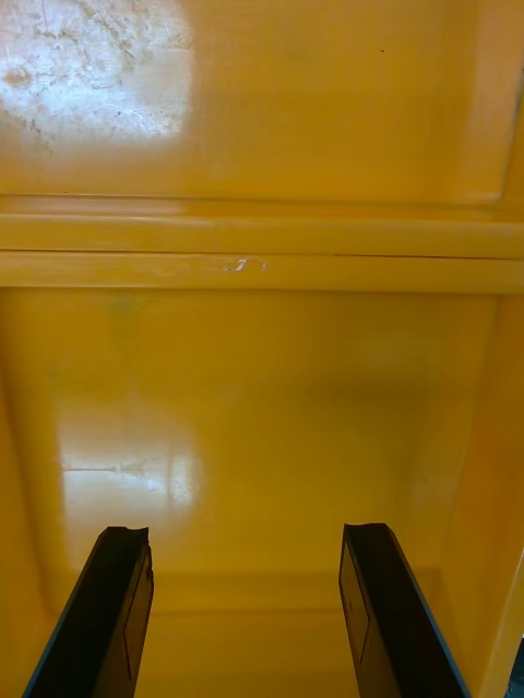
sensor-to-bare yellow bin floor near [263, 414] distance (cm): 27.4
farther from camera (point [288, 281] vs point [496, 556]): point [496, 556]
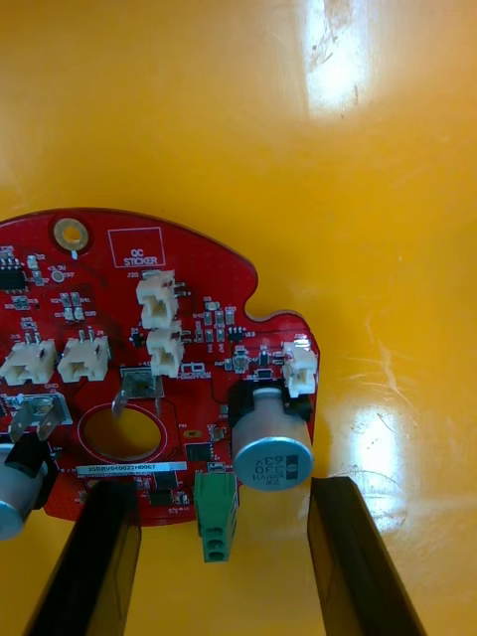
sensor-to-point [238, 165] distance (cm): 7.9
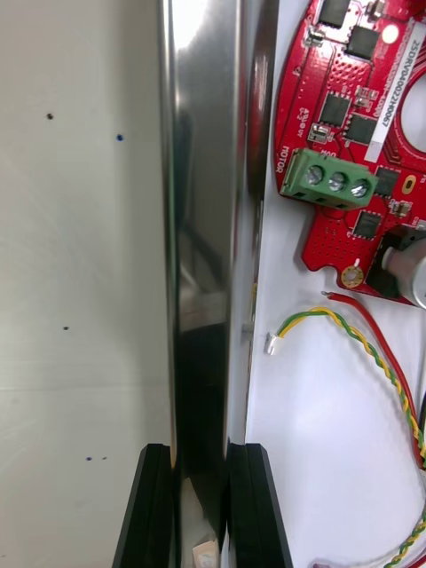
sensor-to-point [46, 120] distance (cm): 9.6
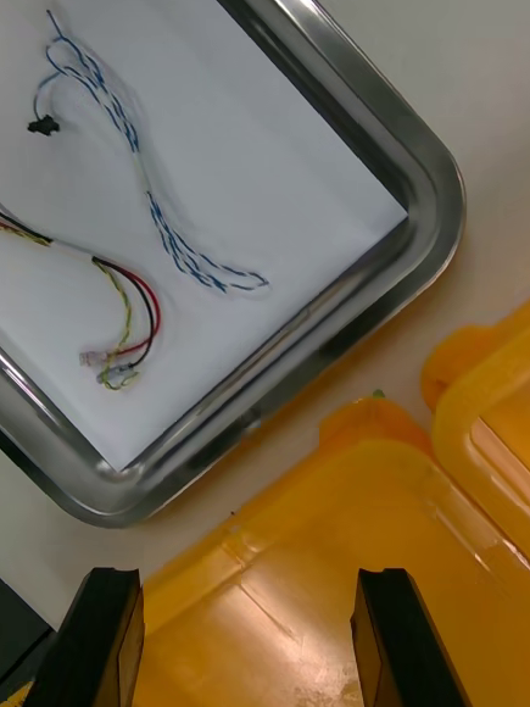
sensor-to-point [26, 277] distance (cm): 25.9
